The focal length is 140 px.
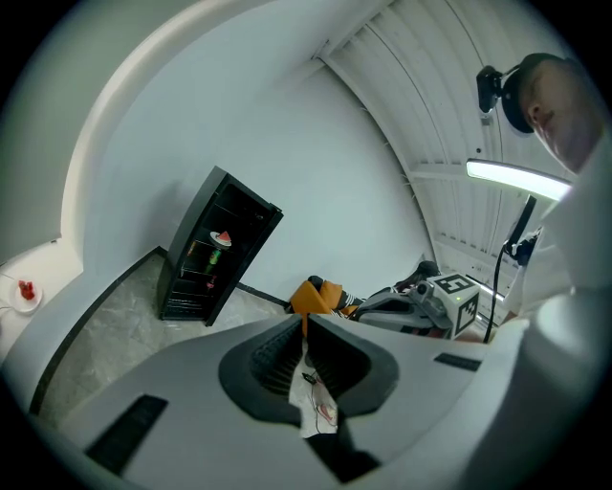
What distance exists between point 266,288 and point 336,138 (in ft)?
6.543

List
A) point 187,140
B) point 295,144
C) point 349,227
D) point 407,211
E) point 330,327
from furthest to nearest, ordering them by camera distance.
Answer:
1. point 407,211
2. point 349,227
3. point 295,144
4. point 187,140
5. point 330,327

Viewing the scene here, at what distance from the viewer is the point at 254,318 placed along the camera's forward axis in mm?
1371

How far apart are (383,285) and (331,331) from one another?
3460 mm

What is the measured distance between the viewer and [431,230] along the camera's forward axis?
2.784 meters

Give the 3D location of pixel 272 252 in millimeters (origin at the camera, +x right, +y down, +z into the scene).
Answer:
(-388, 86, 1616)

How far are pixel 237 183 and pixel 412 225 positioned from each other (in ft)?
10.517

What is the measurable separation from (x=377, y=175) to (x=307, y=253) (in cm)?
145.4

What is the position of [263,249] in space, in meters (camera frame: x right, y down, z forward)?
(-0.473, 0.052, 1.560)

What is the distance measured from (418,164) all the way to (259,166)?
90.27 inches

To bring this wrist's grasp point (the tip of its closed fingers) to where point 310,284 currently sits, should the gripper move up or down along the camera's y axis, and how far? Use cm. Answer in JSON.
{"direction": "down", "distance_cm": 49.1}

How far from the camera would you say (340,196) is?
1697 millimetres

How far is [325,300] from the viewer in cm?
193.8

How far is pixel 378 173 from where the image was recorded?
5.856 ft

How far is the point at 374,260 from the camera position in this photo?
2439 mm

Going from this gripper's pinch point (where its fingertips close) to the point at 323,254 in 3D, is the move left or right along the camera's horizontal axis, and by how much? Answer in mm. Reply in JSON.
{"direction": "right", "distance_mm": 228}

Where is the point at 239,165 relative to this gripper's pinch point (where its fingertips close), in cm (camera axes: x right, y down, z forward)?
(-61.7, -78.3, 104.5)

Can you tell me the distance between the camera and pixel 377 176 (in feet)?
5.888

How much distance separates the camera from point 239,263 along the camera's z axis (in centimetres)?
85.4

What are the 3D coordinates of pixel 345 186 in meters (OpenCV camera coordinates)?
(0.486, -0.719, 1.666)

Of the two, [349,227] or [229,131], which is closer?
[229,131]

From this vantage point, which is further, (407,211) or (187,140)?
(407,211)

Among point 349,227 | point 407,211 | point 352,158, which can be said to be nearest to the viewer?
point 352,158

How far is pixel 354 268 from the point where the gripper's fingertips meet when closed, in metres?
2.340

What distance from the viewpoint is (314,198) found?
5.158 feet

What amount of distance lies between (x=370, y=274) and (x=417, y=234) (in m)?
1.553

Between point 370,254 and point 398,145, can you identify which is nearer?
point 398,145
